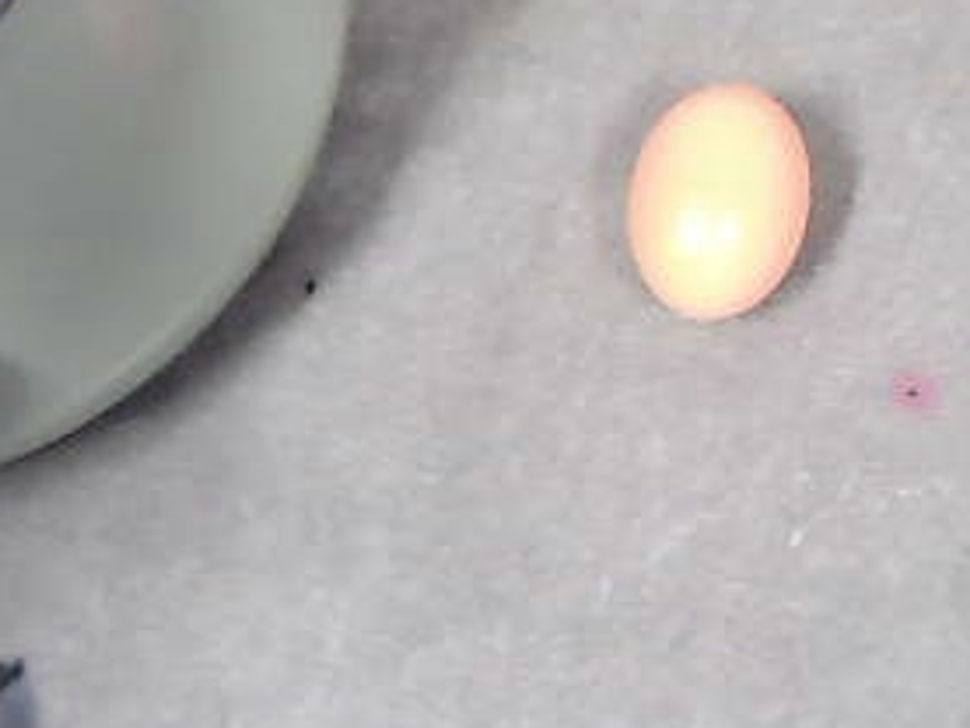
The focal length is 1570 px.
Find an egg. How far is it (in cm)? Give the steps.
Pixel: (719, 176)
Edges: (717, 85), (717, 316)
Size in pixels = 316 − 85 = 231 px
Real size ≈ 5.5 cm
Distance from the camera = focal length × real size / size in pixels = 1570 × 5.5 / 231 = 37.4 cm
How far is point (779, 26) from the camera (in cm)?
41.6
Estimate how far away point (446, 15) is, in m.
0.436
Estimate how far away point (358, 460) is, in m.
0.394
